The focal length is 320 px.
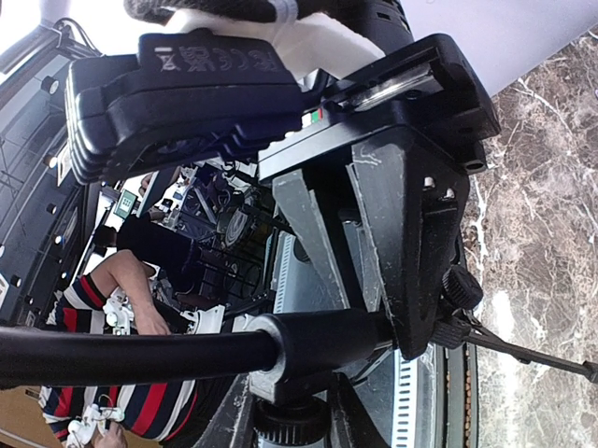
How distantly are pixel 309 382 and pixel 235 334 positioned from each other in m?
0.024

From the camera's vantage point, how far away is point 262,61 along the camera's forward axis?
0.067 m

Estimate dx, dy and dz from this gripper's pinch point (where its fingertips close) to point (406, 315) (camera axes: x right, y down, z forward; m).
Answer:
(0.038, -0.022, 0.005)

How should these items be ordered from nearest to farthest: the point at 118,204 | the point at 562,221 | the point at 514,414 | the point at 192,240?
1. the point at 514,414
2. the point at 562,221
3. the point at 192,240
4. the point at 118,204

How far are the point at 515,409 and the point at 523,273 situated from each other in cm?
15.9

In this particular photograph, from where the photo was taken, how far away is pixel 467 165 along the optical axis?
4.68 inches

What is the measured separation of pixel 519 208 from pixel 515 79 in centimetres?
25.0

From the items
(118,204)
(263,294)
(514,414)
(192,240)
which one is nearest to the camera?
(514,414)

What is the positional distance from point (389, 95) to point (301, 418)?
9.8 cm

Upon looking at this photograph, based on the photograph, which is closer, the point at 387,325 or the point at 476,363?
the point at 387,325

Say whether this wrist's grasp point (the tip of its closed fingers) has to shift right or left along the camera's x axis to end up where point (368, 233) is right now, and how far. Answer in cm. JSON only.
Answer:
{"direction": "right", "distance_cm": 2.4}

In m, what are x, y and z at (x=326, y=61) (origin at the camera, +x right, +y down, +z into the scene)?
(0.011, -0.052, 0.092)

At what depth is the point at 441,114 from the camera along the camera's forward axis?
0.092m

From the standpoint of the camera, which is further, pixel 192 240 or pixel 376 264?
pixel 192 240

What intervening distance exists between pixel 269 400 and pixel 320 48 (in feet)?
0.325

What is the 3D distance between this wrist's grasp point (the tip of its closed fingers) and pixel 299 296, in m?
0.620

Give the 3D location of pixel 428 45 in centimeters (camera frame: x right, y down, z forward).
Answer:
(4.1, -5.4, 7.9)

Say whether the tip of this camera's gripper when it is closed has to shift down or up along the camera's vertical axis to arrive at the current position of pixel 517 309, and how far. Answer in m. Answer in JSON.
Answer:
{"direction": "down", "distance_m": 0.047}

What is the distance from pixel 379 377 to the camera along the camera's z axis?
1.395 ft

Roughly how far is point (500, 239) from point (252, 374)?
40.1 cm

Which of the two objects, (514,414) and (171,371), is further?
(514,414)

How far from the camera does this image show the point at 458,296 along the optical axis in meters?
0.122

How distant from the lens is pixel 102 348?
0.159ft

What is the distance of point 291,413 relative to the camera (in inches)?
2.85

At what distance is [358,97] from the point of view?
101mm

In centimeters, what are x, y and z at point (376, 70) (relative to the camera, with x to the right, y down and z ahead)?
(2.8, -5.0, 9.3)

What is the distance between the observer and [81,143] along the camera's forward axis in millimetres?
47
